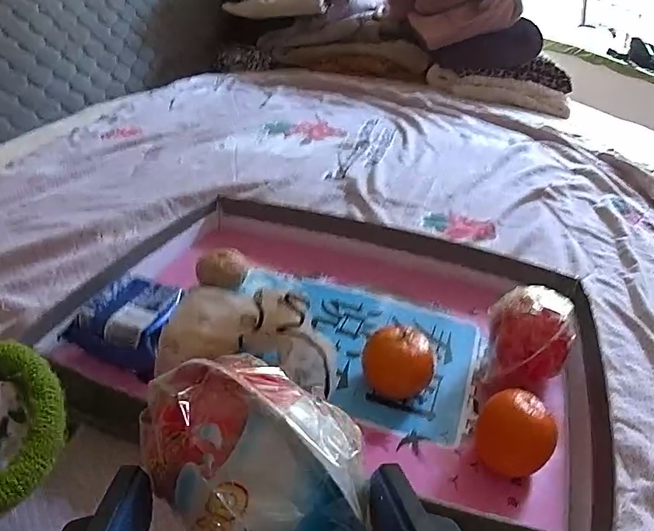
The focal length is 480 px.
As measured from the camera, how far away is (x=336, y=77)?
3.942 feet

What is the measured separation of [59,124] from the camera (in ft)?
2.407

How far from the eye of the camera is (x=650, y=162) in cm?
83.1

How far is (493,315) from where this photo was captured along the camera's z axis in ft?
0.859

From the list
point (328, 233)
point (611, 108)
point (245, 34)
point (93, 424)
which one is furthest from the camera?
point (611, 108)

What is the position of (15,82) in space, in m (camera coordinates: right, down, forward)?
(-0.561, -0.377, 0.718)

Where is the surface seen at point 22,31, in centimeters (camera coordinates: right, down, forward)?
(-55.2, -48.8, 71.0)

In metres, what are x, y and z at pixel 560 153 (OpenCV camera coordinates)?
(0.371, -0.189, 0.685)

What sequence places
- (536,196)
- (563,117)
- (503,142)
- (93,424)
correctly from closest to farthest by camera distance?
(93,424) < (536,196) < (503,142) < (563,117)

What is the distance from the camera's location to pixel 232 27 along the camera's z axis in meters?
1.324

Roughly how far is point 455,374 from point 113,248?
0.276 meters

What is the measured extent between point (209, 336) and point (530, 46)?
1.189 meters

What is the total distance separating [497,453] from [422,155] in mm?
472

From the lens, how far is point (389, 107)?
2.596ft

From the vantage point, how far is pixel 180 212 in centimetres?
42.2

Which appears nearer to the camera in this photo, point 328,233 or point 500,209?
point 328,233

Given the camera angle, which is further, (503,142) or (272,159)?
(503,142)

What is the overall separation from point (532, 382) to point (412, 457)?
3.33 inches

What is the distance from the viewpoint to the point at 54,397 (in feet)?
0.518

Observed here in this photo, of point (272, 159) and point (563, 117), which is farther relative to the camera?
point (563, 117)

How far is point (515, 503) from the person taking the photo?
0.183 meters

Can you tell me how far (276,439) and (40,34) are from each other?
995mm

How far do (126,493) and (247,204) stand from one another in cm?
32.1
